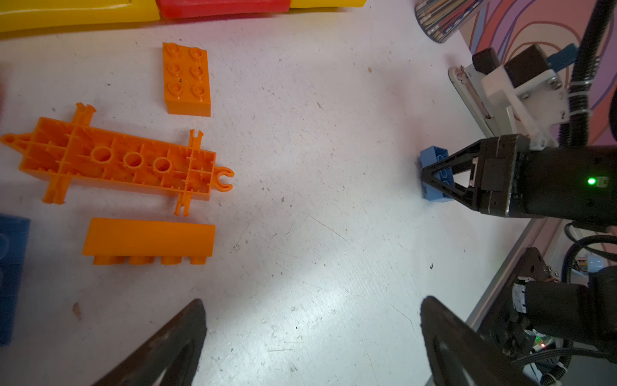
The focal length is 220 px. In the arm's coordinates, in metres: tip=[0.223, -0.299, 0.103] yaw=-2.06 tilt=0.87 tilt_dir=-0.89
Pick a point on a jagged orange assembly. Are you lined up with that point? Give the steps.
Jagged orange assembly: at (71, 151)
Spot straight below the gripper: (258, 292)
Error right in the image ≈ -0.123 m
Error up in the image ≈ 0.080 m
Image right, in the arm's axes = (cos(yaw), sin(yaw)) = (cos(-2.06), sin(-2.06)) = (-0.470, -0.883)
Image up, in the arm's axes = (-sin(yaw), cos(yaw)) = (0.883, -0.470)
Move = error right × image right + error up × image up = -0.123 × (-0.470, -0.883) + 0.080 × (0.883, -0.470) = (0.128, 0.071) m
New position = tip + move = (0.223, -0.299) + (0.128, 0.071) = (0.351, -0.228) m
Distance to move = √(0.128² + 0.071²) = 0.146 m
Lined up (within 0.02 m)? 0.146 ≥ 0.02, so no
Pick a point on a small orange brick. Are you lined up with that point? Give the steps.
Small orange brick: at (185, 60)
Spot straight below the gripper: (258, 292)
Error right in the image ≈ -0.077 m
Error up in the image ≈ 0.165 m
Image right, in the arm's axes = (cos(yaw), sin(yaw)) = (cos(-2.06), sin(-2.06)) = (-0.470, -0.883)
Image up, in the arm's axes = (-sin(yaw), cos(yaw)) = (0.883, -0.470)
Move = error right × image right + error up × image up = -0.077 × (-0.470, -0.883) + 0.165 × (0.883, -0.470) = (0.182, -0.010) m
New position = tip + move = (0.223, -0.299) + (0.182, -0.010) = (0.405, -0.309) m
Distance to move = √(0.182² + (-0.010)²) = 0.182 m
Lined up (within 0.02 m)? 0.182 ≥ 0.02, so no
